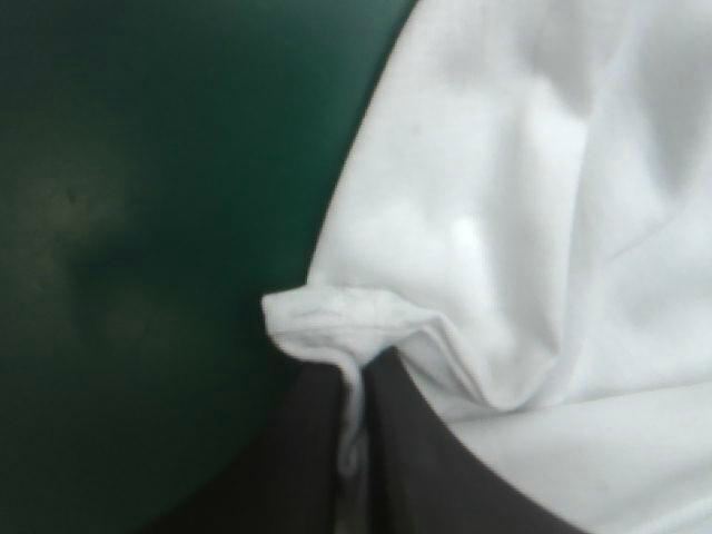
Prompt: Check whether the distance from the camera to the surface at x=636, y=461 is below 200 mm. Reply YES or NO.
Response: YES.

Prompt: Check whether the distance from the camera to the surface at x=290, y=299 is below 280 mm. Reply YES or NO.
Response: YES.

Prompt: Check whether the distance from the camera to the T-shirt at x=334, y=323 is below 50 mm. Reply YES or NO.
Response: NO.

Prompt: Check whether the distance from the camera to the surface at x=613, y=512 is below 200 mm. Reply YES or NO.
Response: YES.

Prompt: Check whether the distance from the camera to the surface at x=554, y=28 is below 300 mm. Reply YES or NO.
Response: YES.

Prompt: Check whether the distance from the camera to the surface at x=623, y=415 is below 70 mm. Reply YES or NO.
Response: NO.

